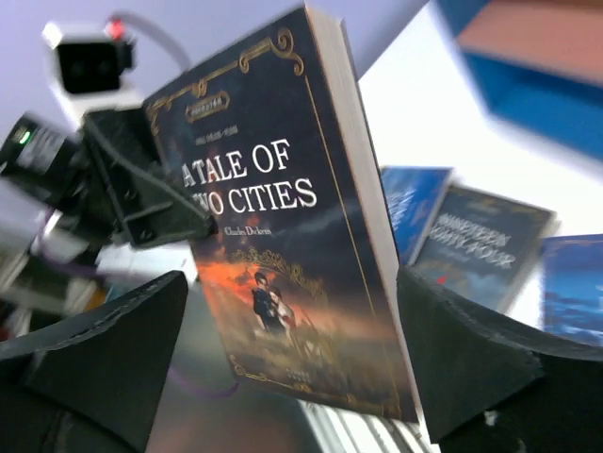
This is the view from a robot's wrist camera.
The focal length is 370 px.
Input: When adding a border on one side to centre the book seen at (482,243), which side gets the border, right or left?
Output: Right.
Input: With pixel columns counted from the left edge, is the book's column minus the centre column positive or negative?
Output: Positive.
Input: In photo terms, if a rope tied to the cover seen at (415,189) is pulled leftwards, does the cover seen at (415,189) move away from the centre or toward the centre?
Output: Toward the centre.
